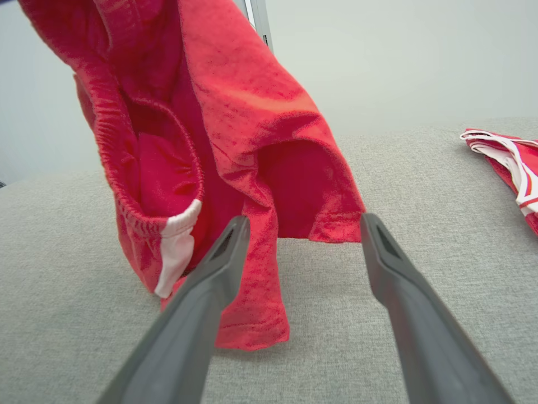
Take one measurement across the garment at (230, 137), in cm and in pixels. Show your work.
Physical span ≈ 11.4 cm
Opposite edges: (110, 188), (314, 102)
Span in pixels = sqrt((314 - 110)^2 + (188 - 102)^2) = 221 px
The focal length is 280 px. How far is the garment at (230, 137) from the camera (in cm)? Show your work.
Distance from the camera = focal length * physical span / span in pixels = 280 * 11.4 / 221 = 14.4 cm
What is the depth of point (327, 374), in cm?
16.0
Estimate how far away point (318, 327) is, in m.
0.181
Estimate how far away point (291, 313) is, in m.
0.191
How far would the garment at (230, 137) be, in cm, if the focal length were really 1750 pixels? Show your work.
Distance from the camera = focal length * physical span / span in pixels = 1750 * 11.4 / 221 = 90.3 cm
